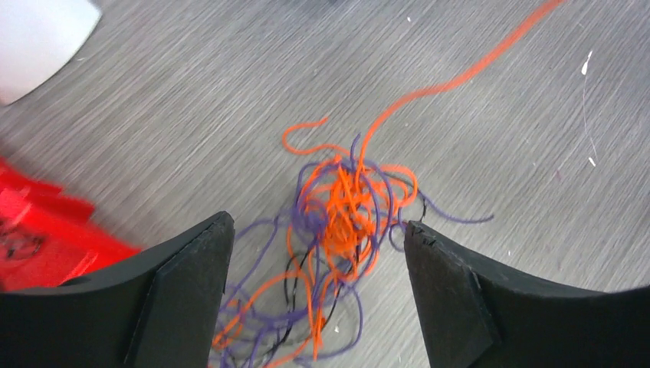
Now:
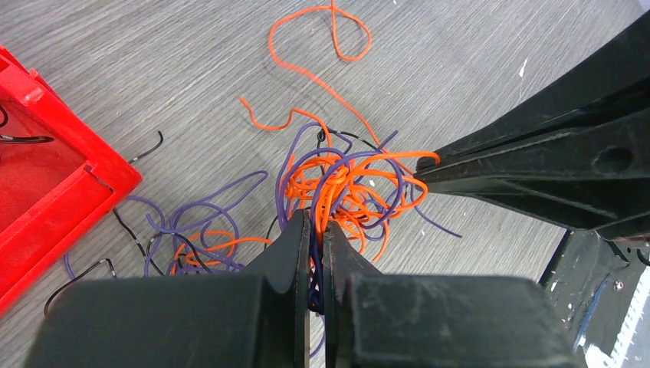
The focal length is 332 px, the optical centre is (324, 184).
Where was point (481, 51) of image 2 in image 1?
[525, 54]
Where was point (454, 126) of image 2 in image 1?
[491, 151]
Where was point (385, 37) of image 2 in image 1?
[399, 61]
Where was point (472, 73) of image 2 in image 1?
[513, 83]
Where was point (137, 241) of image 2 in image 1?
hidden
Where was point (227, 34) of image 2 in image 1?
[227, 92]
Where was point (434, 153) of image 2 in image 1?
moved
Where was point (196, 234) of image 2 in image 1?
hidden
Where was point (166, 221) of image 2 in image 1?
hidden
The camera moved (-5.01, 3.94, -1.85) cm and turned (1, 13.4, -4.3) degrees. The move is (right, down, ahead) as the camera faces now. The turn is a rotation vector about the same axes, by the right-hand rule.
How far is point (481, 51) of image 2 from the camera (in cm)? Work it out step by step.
Same point in image 1: (525, 54)
Lens distortion: small
With the camera's turn undone = (525, 54) rotated by (-1, -13.4, 4.3) degrees = (437, 85)
Disparity in x = 437 − 481 = -44 px
Pixels from centre = 437 − 324 = 113 px
Depth = (focal length × move right − pixels from centre × move ahead) / disparity = (332 × (-5.01) − 113 × (-1.85)) / (-44) = (-1663.32 − (-209.05)) / (-44) = -1454.27 / (-44) = 33.1 cm
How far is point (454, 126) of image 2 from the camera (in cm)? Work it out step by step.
Same point in image 1: (491, 151)
Lens distortion: small
With the camera's turn undone = (491, 151) rotated by (-1, -13.4, 4.3) degrees = (404, 168)
Disparity in x = 404 − 454 = -50 px
Pixels from centre = 404 − 324 = 80 px
Depth = (focal length × move right − pixels from centre × move ahead) / disparity = (332 × (-5.01) − 80 × (-1.85)) / (-50) = (-1663.32 − (-148)) / (-50) = -1515.32 / (-50) = 30.3 cm
